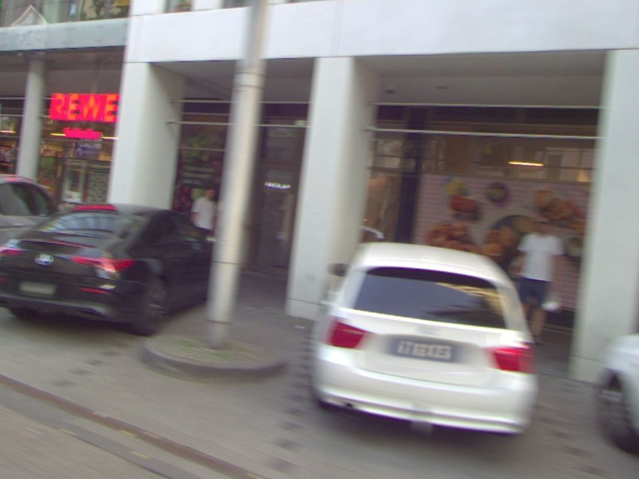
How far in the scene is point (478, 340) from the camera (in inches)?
180

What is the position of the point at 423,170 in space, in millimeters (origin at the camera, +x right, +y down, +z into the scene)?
(2035, -1294, 12328)

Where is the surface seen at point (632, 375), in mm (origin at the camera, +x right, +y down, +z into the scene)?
(2535, 1055, 5203)

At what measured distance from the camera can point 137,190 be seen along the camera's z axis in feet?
36.6

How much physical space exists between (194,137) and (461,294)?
33.8ft

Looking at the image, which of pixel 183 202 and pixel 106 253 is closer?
pixel 106 253

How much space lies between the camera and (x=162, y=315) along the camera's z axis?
24.6 feet

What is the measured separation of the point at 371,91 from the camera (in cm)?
976

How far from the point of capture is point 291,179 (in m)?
15.3

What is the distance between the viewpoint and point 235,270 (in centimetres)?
638

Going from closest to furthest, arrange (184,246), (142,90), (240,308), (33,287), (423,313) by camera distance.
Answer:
1. (423,313)
2. (33,287)
3. (184,246)
4. (240,308)
5. (142,90)

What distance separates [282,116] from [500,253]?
18.3ft

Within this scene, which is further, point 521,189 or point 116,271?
point 521,189

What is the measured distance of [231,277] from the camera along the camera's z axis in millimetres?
6399

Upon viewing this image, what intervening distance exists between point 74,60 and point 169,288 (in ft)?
24.1

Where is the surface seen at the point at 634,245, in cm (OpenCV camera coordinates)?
(359, 6, 728)

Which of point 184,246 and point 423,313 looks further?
point 184,246

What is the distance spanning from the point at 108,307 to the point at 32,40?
8.69 metres

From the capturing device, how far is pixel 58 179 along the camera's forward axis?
17466mm

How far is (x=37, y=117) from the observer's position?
43.9 ft

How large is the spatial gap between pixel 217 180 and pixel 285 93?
306 centimetres

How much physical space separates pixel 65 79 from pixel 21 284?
944 centimetres

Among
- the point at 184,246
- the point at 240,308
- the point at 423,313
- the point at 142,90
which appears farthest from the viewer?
the point at 142,90
